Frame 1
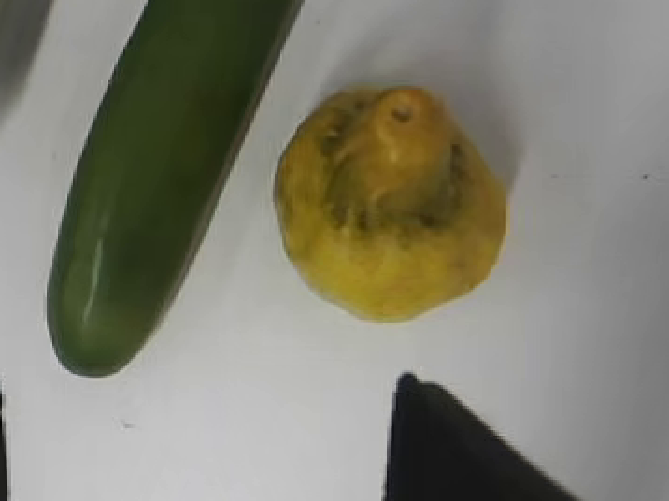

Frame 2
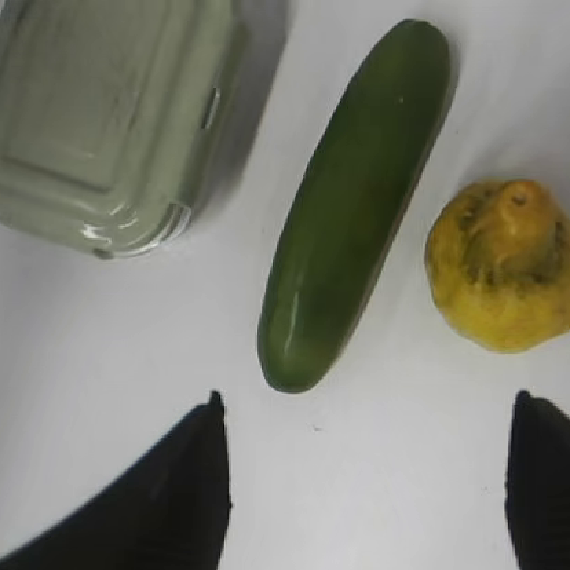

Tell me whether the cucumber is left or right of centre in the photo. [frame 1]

left

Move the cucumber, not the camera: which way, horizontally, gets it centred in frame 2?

left

